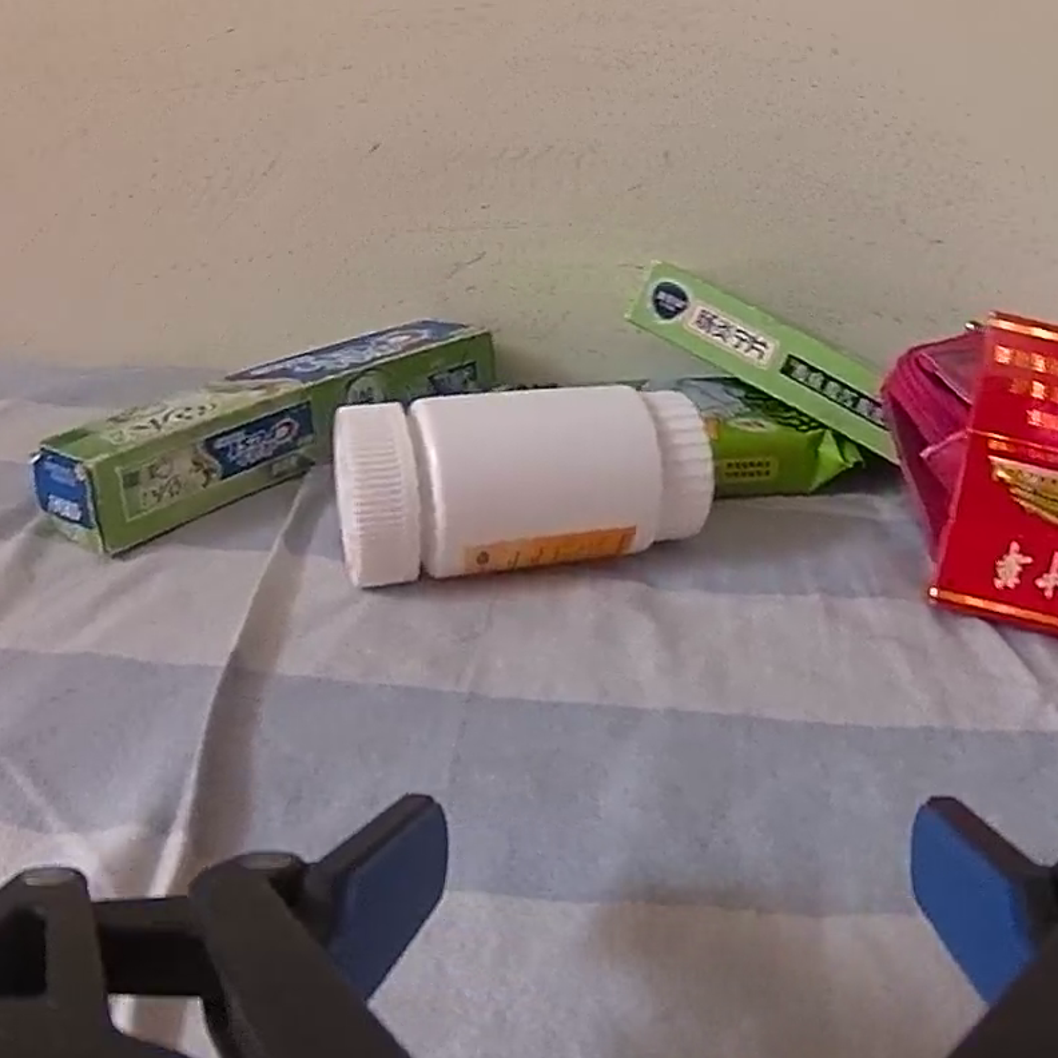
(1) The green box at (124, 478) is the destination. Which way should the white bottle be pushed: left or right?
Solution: Left.
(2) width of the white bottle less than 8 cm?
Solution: Yes.
